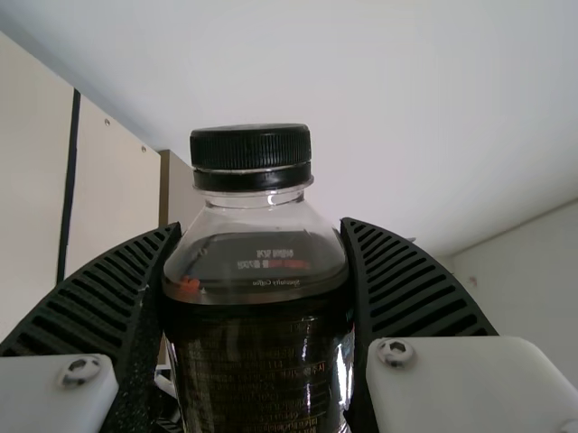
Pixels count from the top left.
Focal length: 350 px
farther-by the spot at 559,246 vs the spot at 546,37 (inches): 30.1
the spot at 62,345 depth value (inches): 2.9
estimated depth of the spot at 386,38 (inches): 23.9
